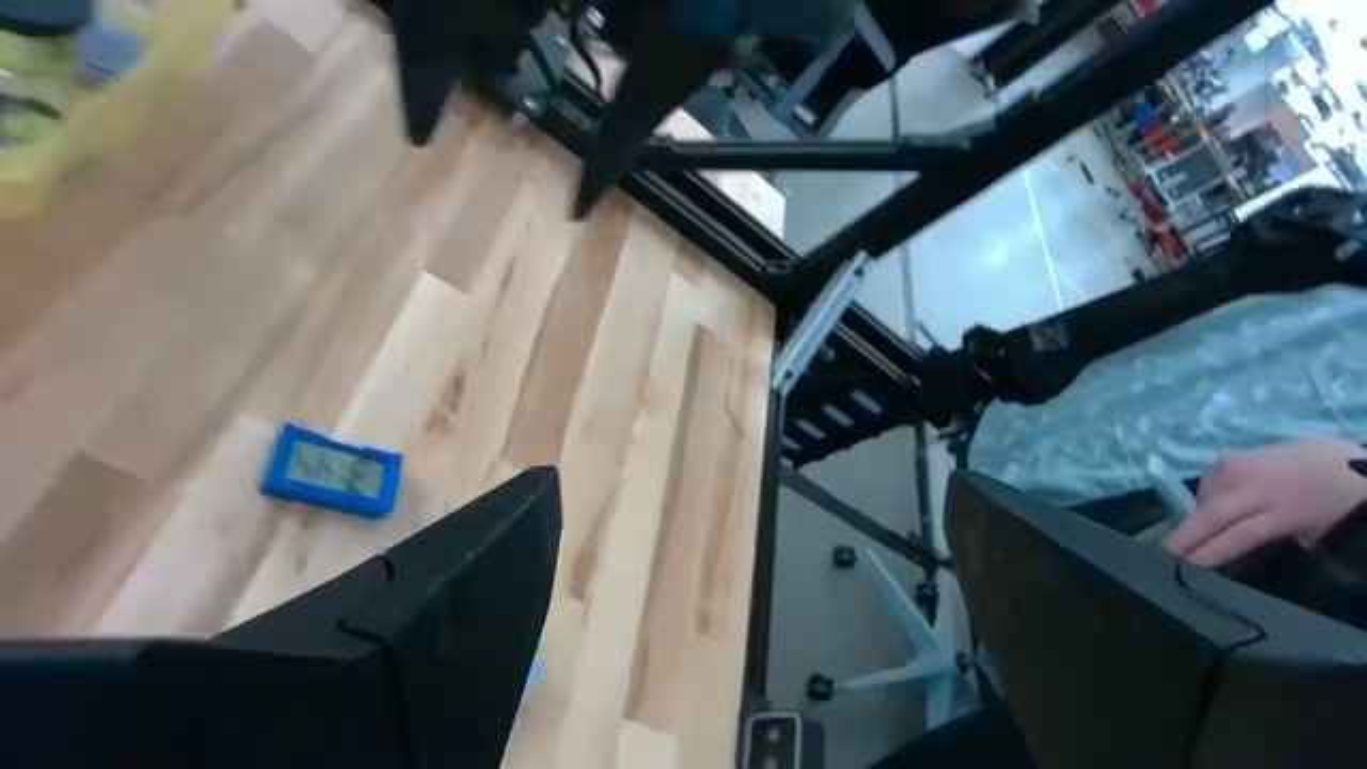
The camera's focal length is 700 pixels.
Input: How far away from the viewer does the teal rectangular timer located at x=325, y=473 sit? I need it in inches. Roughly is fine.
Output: 14 in or so.
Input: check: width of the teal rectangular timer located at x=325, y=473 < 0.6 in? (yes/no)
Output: no
